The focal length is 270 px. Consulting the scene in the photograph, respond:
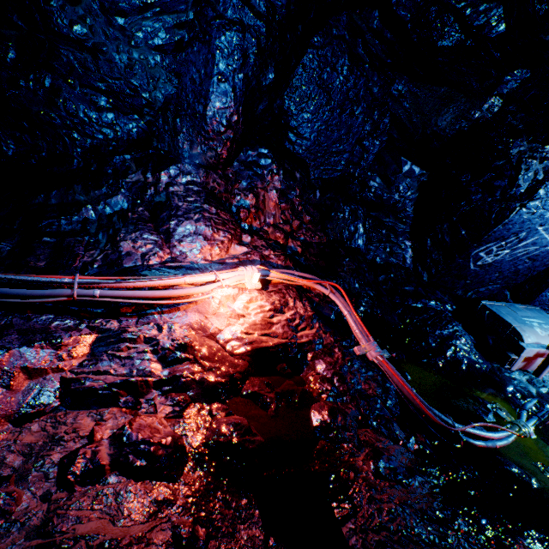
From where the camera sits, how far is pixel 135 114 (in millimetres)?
3834

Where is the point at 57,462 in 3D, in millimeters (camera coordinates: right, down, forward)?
(-1315, 1143, 1666)

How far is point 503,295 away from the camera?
5988mm

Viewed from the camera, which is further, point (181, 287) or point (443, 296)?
point (443, 296)

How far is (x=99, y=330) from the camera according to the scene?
8.42 ft

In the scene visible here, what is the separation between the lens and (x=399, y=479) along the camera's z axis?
2203 mm

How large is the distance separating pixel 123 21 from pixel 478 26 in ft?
13.2

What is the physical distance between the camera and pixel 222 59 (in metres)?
3.48

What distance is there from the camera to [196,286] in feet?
10.6

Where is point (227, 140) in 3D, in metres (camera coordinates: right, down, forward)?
(-0.70, -2.02, 4.13)

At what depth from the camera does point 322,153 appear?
4586 mm

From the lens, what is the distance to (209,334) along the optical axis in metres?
3.01

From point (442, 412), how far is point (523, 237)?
3.52 metres

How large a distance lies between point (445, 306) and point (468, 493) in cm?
377

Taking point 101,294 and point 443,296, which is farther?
point 443,296

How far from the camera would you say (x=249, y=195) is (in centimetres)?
452

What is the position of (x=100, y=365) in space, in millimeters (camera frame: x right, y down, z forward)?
(-1486, 781, 2348)

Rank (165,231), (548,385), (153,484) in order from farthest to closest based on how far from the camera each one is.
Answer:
1. (548,385)
2. (165,231)
3. (153,484)

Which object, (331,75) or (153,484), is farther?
(331,75)

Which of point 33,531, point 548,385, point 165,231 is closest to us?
point 33,531

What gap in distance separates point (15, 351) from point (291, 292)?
8.93ft

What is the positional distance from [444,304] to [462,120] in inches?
129

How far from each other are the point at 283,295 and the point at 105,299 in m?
1.98
